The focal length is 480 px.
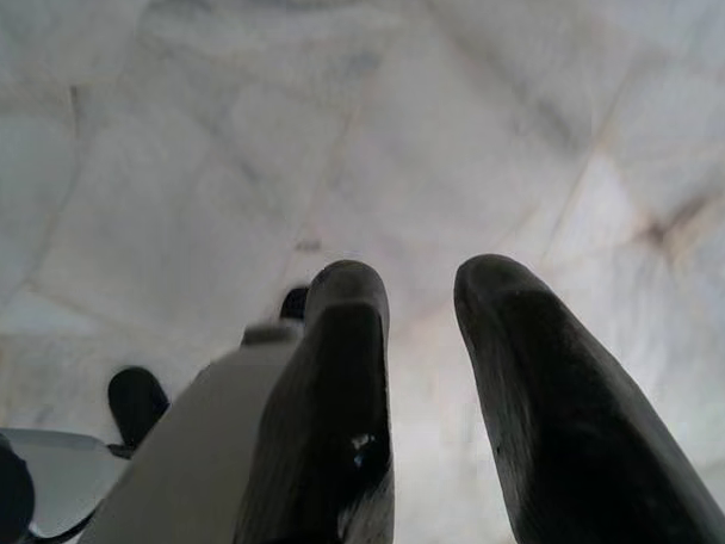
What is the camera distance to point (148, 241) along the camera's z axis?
2.133ft

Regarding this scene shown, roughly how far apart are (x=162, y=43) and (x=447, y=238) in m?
0.467

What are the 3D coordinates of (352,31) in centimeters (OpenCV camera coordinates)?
(-1.4, -32.3, 64.2)

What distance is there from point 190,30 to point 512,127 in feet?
1.490

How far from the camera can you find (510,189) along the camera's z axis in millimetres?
647

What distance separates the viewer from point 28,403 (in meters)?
0.657

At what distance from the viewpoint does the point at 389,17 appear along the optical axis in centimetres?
64.1

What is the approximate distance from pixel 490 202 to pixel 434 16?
262 mm

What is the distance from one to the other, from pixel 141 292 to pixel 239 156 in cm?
22.6

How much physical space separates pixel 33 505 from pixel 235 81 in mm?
526

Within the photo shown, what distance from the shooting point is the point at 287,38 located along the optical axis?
64.2cm

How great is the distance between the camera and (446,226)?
64.7cm

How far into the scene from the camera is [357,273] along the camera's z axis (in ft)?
0.297

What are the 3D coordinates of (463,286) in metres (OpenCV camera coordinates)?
(0.019, 0.003, 0.094)

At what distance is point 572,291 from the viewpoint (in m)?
0.652

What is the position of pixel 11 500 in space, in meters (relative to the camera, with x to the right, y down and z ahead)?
(-0.221, 0.144, 0.305)

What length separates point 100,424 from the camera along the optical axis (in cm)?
65.5
